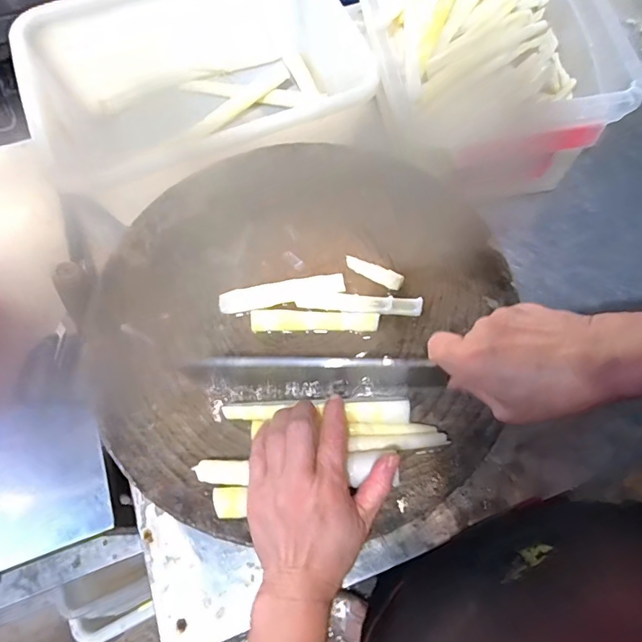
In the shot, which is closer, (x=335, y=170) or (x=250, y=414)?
(x=250, y=414)

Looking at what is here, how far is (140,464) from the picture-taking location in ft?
1.301

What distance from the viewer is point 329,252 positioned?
0.469 m

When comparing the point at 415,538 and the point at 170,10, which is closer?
the point at 415,538

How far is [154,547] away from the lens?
18.59 inches

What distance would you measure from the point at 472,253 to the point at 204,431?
305mm

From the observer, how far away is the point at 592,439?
495 mm

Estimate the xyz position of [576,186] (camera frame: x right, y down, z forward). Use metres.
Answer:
(0.347, -0.182, 0.616)

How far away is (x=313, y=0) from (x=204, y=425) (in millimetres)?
565

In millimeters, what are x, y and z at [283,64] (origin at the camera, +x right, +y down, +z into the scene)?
(-55, -385, 712)

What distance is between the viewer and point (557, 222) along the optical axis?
60.6 centimetres

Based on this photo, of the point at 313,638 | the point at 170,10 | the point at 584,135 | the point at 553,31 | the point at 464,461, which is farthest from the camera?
the point at 170,10

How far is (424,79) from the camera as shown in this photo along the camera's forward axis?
0.493 meters

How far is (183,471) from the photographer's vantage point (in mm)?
392

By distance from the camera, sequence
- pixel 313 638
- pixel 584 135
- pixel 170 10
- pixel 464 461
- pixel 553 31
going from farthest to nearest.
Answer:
pixel 170 10
pixel 553 31
pixel 584 135
pixel 464 461
pixel 313 638

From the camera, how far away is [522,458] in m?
0.487

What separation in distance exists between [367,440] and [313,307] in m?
0.136

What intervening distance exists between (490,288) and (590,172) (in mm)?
319

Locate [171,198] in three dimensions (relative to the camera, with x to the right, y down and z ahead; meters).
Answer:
(-0.157, -0.128, 0.503)

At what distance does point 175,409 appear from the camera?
415 mm

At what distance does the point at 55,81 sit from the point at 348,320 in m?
0.522

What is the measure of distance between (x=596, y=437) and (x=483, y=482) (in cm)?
14.1

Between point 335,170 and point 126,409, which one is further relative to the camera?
point 335,170
